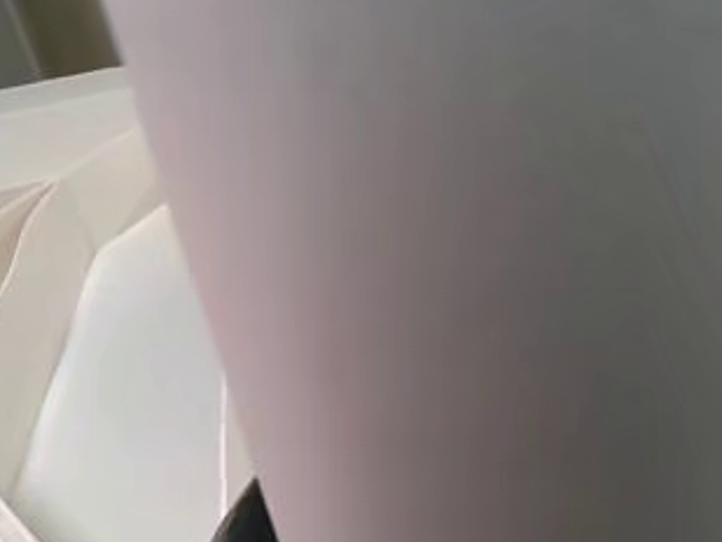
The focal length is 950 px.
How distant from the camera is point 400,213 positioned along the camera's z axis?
0.050 meters

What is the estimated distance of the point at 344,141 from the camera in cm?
5.0

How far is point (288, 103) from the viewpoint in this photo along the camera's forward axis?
1.99 inches

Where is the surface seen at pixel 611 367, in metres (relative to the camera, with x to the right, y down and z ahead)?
(0.014, 0.005, 0.052)

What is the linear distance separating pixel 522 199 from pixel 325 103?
0.011 meters

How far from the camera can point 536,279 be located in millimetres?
50

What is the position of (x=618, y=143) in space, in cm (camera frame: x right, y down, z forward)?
(1.3, -0.6, 4.7)

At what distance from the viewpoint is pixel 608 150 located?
0.155 feet

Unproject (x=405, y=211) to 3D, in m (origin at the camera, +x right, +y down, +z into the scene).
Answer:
(0.002, -0.003, 0.050)

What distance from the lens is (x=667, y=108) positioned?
4.6cm

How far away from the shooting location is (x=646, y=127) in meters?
0.047

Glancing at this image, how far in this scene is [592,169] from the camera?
48mm

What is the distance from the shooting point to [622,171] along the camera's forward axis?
0.047m
